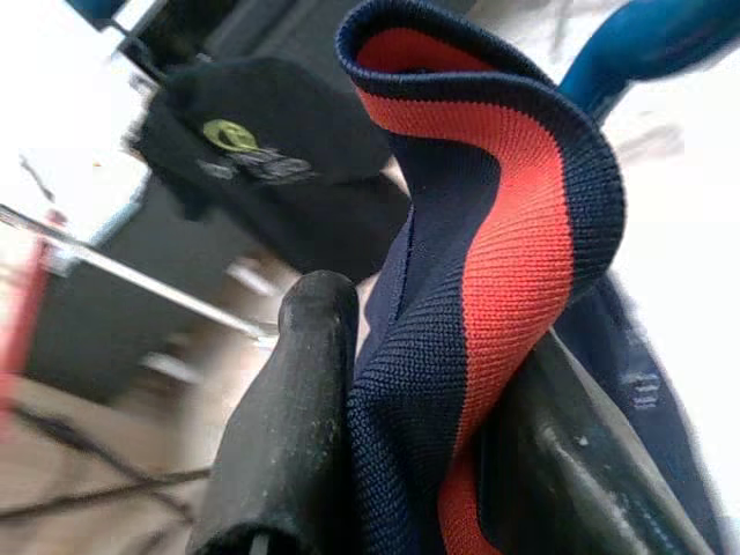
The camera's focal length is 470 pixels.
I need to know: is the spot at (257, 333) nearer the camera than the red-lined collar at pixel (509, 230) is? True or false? False
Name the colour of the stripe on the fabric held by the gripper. Orange-red
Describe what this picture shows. Two dark gripper fingers hold a folded piece of ribbed knit fabric, with a dark cap-like item and other blurry objects in the background.
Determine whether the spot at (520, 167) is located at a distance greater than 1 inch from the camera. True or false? True
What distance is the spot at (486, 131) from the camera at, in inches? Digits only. 2.5
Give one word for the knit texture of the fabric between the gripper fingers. Ribbed
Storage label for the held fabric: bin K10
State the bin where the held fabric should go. The held fabric should go in bin K10.
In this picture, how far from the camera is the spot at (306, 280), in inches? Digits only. 3.6
